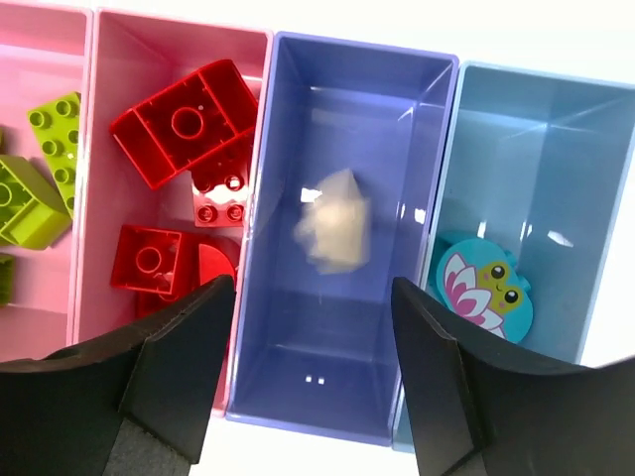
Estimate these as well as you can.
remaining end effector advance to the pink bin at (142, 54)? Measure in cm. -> about 10.4cm
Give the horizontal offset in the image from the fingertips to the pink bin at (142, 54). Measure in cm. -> left 8.3cm
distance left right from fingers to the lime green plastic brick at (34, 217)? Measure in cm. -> left 15.9cm
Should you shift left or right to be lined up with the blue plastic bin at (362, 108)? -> right
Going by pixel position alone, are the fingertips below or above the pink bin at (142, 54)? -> below
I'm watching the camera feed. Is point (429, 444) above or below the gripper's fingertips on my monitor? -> below
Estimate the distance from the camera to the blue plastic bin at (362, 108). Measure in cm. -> about 22.2cm
